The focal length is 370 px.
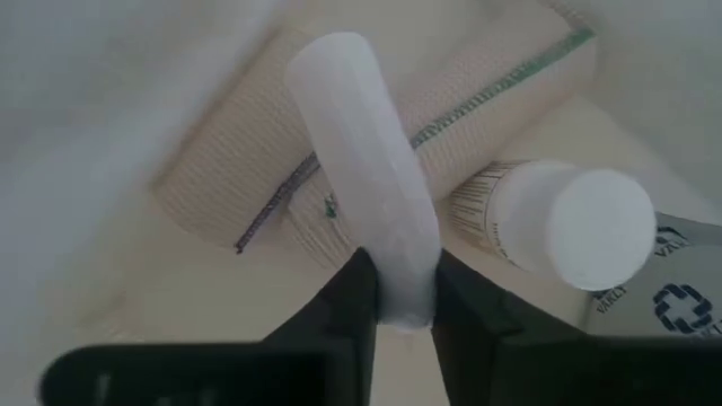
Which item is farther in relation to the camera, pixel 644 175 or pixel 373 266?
pixel 644 175

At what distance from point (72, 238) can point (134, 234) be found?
0.03 meters

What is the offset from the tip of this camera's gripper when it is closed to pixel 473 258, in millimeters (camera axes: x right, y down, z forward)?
(58, 15, 110)

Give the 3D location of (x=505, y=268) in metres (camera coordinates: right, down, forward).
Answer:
(0.090, 0.040, 0.223)

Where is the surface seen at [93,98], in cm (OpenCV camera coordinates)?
(-14.1, -5.5, 19.1)

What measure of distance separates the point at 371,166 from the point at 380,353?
160mm

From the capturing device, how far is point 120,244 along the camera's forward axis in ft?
0.65

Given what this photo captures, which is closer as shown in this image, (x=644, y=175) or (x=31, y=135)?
(x=31, y=135)

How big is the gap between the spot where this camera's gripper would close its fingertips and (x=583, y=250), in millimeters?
72

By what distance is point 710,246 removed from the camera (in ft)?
0.61

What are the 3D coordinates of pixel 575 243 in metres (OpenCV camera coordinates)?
(0.077, 0.014, 0.129)

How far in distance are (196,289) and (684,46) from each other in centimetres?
29.0

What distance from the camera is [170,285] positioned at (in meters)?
0.20

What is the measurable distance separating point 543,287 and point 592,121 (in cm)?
10.6

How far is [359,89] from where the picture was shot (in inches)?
3.88

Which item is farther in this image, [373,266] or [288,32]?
[288,32]

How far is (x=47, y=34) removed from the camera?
18.5 cm

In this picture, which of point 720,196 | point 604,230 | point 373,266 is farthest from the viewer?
point 720,196

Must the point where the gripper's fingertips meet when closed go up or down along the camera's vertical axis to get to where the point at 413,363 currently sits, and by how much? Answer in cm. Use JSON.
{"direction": "down", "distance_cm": 8.1}

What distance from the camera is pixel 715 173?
21.1cm

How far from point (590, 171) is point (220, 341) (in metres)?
0.20

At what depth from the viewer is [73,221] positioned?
0.641 ft

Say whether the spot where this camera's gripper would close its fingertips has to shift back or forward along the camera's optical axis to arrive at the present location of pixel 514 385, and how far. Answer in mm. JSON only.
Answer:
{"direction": "back", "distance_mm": 58}

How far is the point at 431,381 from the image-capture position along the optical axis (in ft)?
0.75

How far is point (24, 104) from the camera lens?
18.7 centimetres

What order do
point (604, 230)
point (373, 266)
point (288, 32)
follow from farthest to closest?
1. point (288, 32)
2. point (604, 230)
3. point (373, 266)

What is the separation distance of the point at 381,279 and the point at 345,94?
1.98 inches
